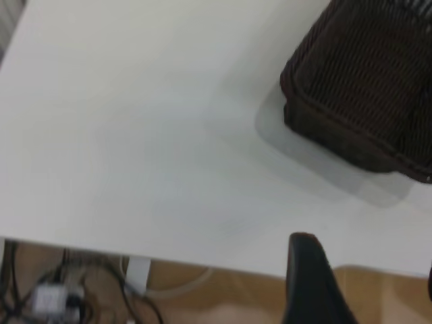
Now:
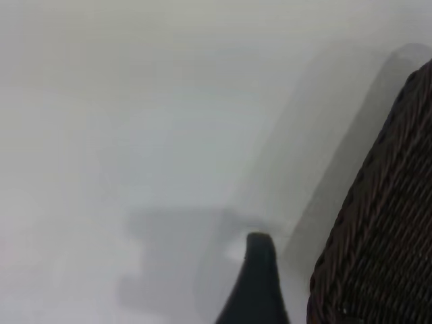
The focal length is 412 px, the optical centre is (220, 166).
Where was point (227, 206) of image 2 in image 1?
[233, 67]
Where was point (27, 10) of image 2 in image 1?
out of view
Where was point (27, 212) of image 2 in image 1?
[92, 57]
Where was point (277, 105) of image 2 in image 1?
[271, 9]
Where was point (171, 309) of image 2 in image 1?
[189, 126]
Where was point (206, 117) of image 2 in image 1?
[221, 12]
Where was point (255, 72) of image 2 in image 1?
out of view
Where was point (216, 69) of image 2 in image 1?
out of view
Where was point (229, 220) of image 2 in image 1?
[234, 76]
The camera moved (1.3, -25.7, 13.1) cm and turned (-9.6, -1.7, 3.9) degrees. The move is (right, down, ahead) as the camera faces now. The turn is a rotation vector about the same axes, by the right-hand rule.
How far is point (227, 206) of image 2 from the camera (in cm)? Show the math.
Same point in image 1: (233, 67)
Lens distortion: small
Without the rotation = (233, 67) rotated by (9.6, 1.7, -3.9) degrees = (237, -11)
Disparity in y = -11 − 206 = -217 px
Pixels from centre = -11 − 166 = -177 px
Depth = (focal length × move down − pixels from centre × move ahead) ÷ disparity = (412 × (-25.7) − (-177) × 13.1) ÷ (-217) = (-10588.4 − (-2318.7)) ÷ (-217) = -8269.7 ÷ (-217) = 38.1 cm
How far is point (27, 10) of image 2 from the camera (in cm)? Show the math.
Same point in image 1: out of view, so can't triangulate
Estimated depth ≈ 40.9 cm
